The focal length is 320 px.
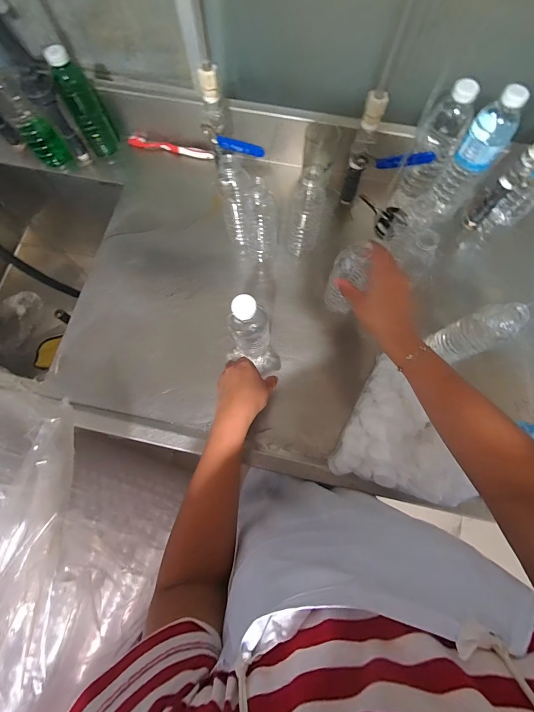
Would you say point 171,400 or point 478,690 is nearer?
point 478,690

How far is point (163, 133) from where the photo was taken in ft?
2.166

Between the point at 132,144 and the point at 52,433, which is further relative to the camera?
the point at 132,144

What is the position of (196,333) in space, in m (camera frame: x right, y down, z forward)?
(-0.129, -0.042, 0.591)

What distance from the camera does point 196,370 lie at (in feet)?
1.923

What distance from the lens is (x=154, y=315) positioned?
23.35 inches

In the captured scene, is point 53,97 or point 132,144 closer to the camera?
point 53,97

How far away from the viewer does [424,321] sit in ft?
2.020

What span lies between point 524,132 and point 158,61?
2.423ft

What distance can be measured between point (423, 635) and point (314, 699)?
75 mm

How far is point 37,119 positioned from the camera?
2.075 feet

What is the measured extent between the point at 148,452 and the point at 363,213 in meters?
0.889

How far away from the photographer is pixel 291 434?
552 mm

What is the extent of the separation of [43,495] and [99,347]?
0.914 ft

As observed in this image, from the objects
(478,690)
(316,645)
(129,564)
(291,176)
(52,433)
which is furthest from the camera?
(291,176)

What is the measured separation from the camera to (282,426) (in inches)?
22.79

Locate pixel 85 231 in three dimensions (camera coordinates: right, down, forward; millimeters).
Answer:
(-504, -345, 893)

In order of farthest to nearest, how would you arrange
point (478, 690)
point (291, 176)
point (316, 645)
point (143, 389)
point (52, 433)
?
point (291, 176)
point (143, 389)
point (52, 433)
point (316, 645)
point (478, 690)

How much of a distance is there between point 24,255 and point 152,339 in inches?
30.54

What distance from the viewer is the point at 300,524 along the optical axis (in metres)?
0.343

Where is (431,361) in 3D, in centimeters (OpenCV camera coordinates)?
(20.0, 0.7, 38.9)

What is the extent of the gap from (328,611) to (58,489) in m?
0.316

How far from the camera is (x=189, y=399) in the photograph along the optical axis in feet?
1.901
